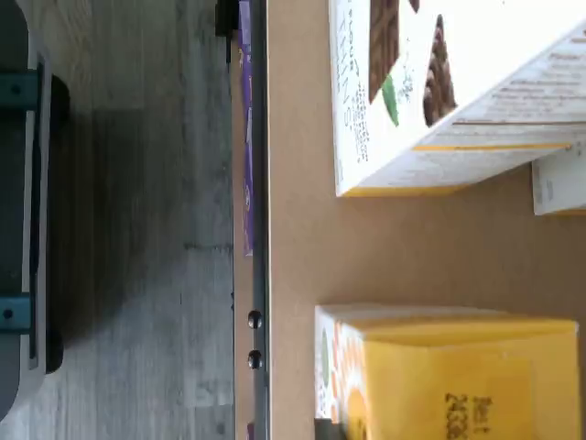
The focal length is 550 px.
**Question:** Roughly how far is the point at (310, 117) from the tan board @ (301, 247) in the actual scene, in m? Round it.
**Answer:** The point at (310, 117) and the tan board @ (301, 247) sit about 0.06 m from each other.

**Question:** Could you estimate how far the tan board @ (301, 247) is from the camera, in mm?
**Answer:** Along the camera's viewing axis, the tan board @ (301, 247) is 242 mm out.

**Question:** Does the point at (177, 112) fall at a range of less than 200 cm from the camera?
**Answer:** Yes.

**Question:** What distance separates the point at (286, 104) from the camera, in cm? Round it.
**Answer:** Along the camera's viewing axis, the point at (286, 104) is 25 cm out.

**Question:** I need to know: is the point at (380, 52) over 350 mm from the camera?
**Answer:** No.

